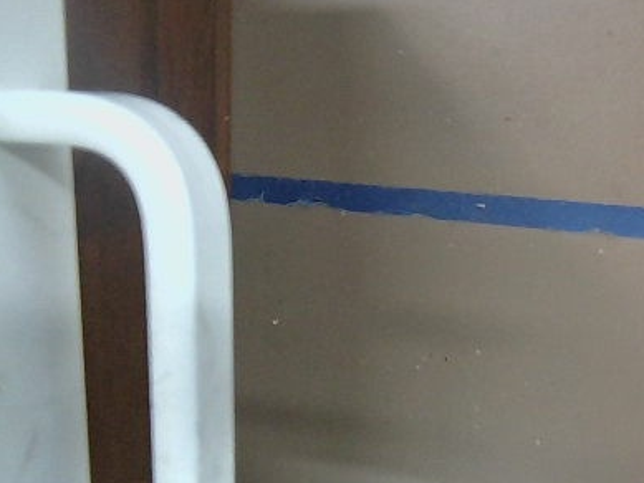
Operator: is point (371, 417) behind point (598, 63) depth-wise
Yes or no?
Robot: Yes
Operator: Is the distance from the camera to point (328, 126) smaller than the distance from the camera to point (123, 138)? Yes or no?
Robot: No
Operator: For this image, determine the depth of point (70, 368). (in inches)
Robot: Around 5.7 inches
Operator: Estimate depth: point (611, 214). (in inches)
Robot: Around 9.3 inches
Operator: Tell me the distance from the viewpoint to point (427, 172). (in inches)
Robot: Around 10.0 inches
Operator: Give an estimate of the distance between point (70, 368) and point (427, 172). (in inches)
Robot: Around 5.7 inches
Operator: Judging from the image, how far is point (598, 63) from point (611, 214) (inches)?
Robot: Around 1.8 inches
